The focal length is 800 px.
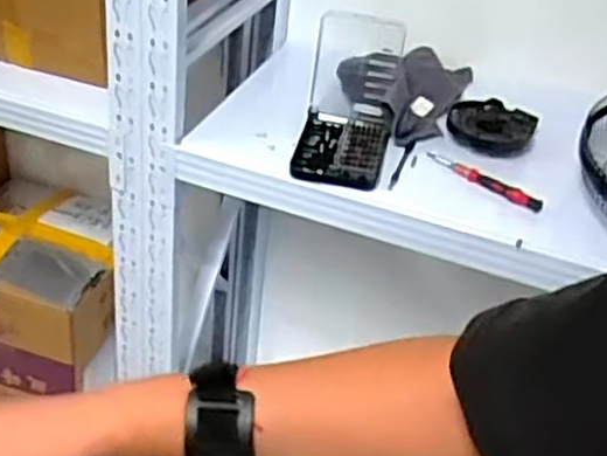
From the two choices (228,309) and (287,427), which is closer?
(287,427)

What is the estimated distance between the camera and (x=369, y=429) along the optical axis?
1.384ft

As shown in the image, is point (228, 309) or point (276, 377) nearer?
point (276, 377)

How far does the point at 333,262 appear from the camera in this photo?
159.7cm

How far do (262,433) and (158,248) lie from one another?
0.748 m

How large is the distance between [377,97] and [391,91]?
0.021 meters

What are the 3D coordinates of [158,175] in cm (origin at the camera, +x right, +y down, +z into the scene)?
(-19.6, -7.0, 105.9)

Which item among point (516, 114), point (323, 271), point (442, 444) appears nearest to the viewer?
point (442, 444)

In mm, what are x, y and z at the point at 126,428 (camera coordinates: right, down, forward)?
(-93, 104, 420)

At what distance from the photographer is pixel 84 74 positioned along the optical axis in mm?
1121

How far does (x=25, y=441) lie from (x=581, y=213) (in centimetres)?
74.5

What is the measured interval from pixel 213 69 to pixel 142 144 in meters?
0.268

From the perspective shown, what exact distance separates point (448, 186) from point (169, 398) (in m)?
0.659

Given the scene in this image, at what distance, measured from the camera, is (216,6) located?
3.788ft

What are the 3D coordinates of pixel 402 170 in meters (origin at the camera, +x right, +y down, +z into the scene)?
(0.126, -0.076, 1.036)

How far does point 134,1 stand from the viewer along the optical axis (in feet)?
3.035

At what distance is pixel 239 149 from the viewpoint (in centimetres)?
103.5

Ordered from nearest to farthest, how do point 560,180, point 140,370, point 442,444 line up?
1. point 442,444
2. point 560,180
3. point 140,370

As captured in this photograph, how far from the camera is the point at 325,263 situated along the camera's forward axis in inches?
62.96

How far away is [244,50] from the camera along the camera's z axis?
1.260 meters

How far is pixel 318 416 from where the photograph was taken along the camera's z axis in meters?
0.426

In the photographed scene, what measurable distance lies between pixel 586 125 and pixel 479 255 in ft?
0.848

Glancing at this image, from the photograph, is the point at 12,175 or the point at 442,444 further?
the point at 12,175
